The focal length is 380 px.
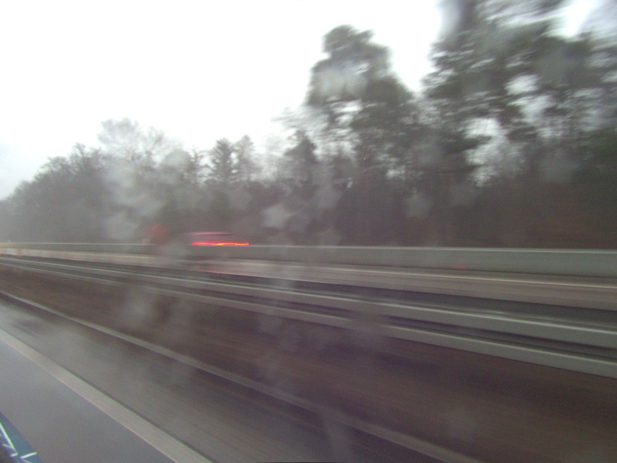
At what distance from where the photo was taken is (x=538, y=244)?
305cm

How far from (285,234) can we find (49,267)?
859 cm

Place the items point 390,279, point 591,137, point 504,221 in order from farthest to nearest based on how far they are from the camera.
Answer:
point 504,221, point 591,137, point 390,279

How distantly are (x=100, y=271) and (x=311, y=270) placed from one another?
5458 mm

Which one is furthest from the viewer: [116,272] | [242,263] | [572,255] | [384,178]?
[384,178]

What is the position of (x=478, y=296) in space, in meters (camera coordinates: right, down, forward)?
(1.67, 0.62, 3.80)

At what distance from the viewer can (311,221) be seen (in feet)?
14.1

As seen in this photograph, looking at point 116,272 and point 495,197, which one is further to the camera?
point 495,197

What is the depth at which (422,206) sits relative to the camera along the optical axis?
32.4 meters

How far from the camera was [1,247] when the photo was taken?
14.6 metres

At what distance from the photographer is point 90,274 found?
8.17 metres

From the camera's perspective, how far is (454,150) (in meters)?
43.8

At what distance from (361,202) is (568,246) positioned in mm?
32906

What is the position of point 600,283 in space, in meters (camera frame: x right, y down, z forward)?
(2.02, 0.35, 2.69)

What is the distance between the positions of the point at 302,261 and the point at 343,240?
612mm

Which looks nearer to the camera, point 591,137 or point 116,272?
point 116,272

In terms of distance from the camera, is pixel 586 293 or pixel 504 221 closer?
pixel 586 293

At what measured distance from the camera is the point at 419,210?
32.4m

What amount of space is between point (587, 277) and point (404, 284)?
1.53m

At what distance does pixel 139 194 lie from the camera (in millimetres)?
70326

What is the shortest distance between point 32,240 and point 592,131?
1077 inches

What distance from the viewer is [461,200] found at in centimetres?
4560

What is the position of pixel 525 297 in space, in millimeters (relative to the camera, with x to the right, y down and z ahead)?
(1943, 574, 3491)
